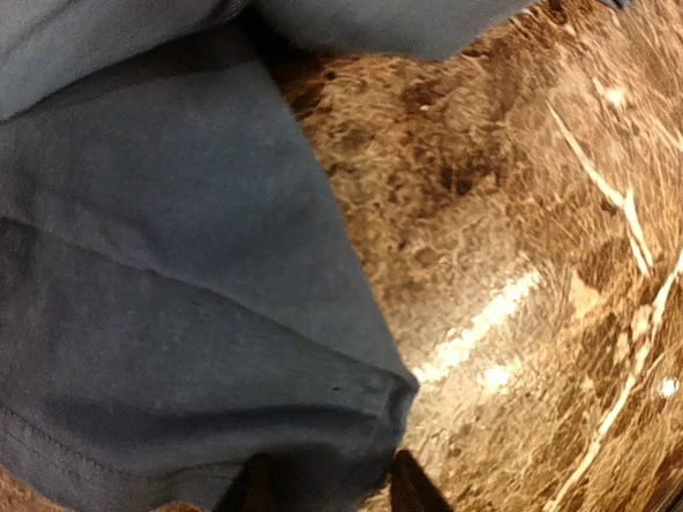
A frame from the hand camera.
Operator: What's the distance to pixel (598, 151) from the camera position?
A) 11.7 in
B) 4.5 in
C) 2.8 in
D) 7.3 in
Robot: B
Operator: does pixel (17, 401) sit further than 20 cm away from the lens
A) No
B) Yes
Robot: A
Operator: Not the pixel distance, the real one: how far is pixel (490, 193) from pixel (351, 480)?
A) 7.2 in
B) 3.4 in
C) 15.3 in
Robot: B
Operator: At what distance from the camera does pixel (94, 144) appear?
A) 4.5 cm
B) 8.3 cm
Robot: B
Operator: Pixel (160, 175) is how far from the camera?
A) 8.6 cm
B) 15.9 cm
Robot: A
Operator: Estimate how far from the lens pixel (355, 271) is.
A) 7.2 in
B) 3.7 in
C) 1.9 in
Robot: B
